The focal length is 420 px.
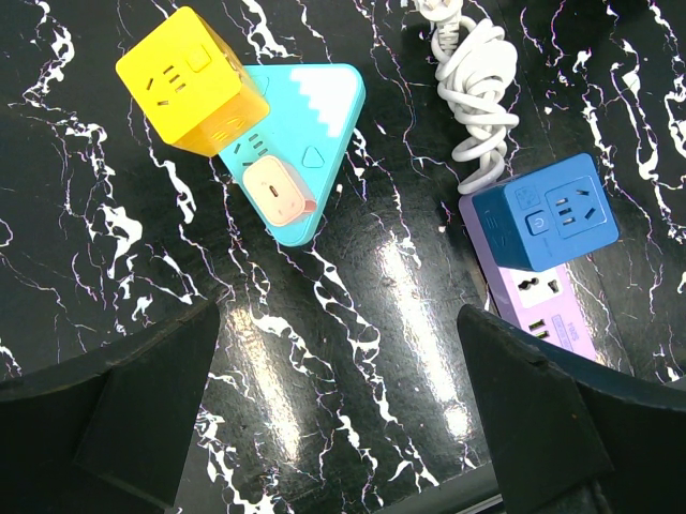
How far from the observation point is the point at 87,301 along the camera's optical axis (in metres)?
0.33

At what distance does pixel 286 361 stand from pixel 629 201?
320 mm

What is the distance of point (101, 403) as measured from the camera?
0.08 m

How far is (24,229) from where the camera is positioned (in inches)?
12.71

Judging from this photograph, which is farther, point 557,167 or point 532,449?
point 557,167

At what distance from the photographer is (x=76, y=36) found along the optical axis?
1.070 feet

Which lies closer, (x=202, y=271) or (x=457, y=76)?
(x=457, y=76)

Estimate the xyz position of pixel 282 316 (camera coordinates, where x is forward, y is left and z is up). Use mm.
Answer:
(336, 50, -45)

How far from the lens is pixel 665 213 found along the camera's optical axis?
0.36 m

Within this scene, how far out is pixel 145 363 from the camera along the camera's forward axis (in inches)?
3.73

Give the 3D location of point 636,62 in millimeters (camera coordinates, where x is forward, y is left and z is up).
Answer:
(356, -251, 171)

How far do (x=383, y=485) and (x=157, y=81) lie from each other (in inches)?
13.29

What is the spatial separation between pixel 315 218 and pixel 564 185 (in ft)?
0.55

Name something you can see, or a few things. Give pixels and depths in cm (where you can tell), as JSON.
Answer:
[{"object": "yellow cube socket", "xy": [193, 80], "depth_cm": 24.1}, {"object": "teal triangular socket", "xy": [311, 118], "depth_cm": 29.4}, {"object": "coiled white cord", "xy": [472, 86]}, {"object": "purple strip", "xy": [531, 300], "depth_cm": 31.7}, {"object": "blue cube", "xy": [547, 214], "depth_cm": 25.2}]

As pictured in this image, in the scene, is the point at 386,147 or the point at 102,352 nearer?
the point at 102,352

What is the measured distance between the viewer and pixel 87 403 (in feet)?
0.24

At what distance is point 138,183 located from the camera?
329 mm

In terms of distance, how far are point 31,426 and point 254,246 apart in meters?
0.28
